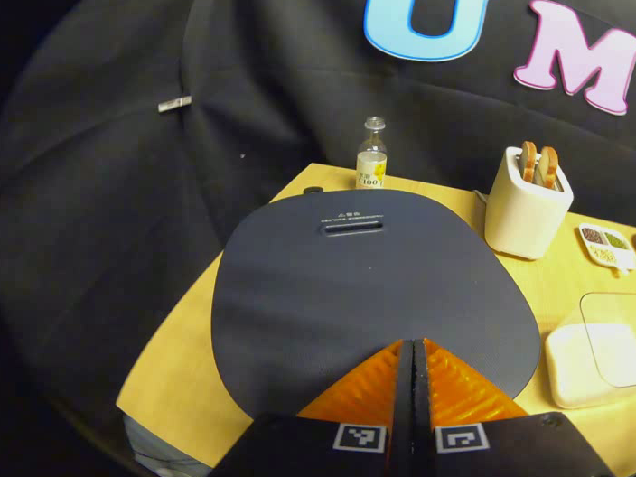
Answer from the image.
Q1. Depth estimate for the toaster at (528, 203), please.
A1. 373 mm

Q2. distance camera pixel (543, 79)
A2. 414 mm

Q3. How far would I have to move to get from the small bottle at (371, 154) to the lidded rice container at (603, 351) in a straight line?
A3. 599 mm

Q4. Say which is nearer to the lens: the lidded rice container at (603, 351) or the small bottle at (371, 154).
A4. the lidded rice container

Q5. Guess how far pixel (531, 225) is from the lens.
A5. 391 mm

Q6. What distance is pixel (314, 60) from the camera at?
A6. 596 mm

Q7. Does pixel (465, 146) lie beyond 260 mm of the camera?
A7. yes

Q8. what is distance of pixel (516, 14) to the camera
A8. 339 mm

